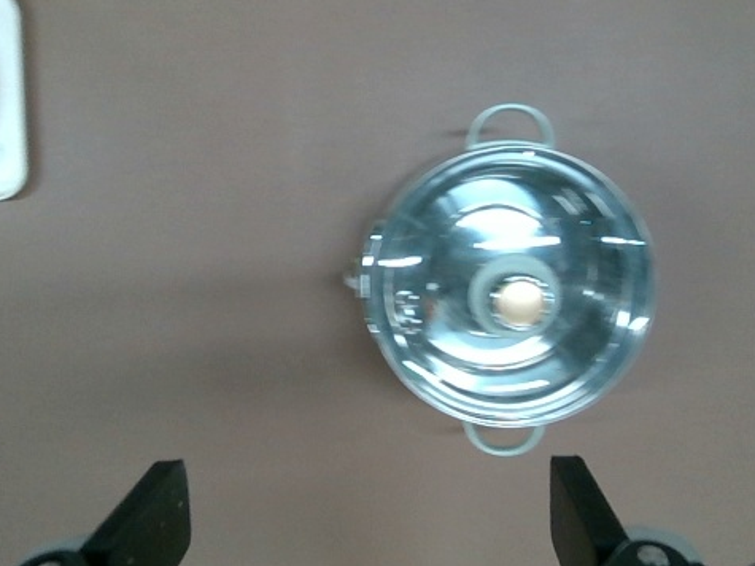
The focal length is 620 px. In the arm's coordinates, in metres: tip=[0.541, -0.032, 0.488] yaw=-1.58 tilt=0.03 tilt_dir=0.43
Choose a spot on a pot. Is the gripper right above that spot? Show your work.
Pot: pixel (504, 274)
Spot straight below the gripper: (400, 268)
Gap right in the image ≈ 0.083 m
Gap up in the image ≈ 0.008 m
Image right, in the arm's axes = (cos(yaw), sin(yaw)) = (cos(-1.58), sin(-1.58)) = (-0.009, -1.000)
Image up, in the arm's axes = (-sin(yaw), cos(yaw)) = (1.000, -0.009)
Move = gap right × image right + gap up × image up = 0.083 × (-0.009, -1.000) + 0.008 × (1.000, -0.009) = (0.007, -0.083) m
Goal = tip + move = (0.541, -0.032) + (0.007, -0.083) = (0.548, -0.115) m
Distance to move = √(0.007² + (-0.083)²) = 0.083 m
Lined up (within 0.02 m)? 0.083 ≥ 0.02, so no
